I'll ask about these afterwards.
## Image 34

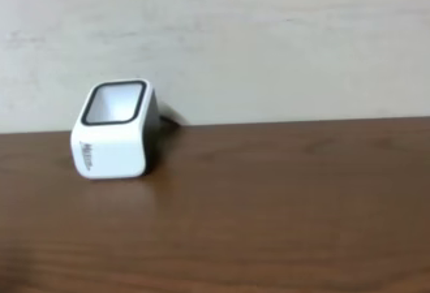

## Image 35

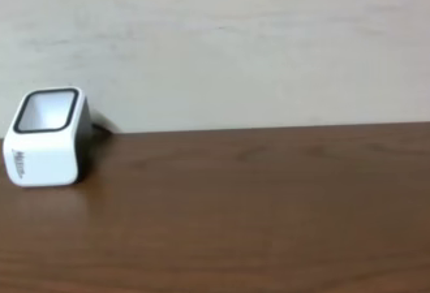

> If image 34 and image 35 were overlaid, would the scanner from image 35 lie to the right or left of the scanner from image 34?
Left
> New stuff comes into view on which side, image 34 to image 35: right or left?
Right
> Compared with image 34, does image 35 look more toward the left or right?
Right
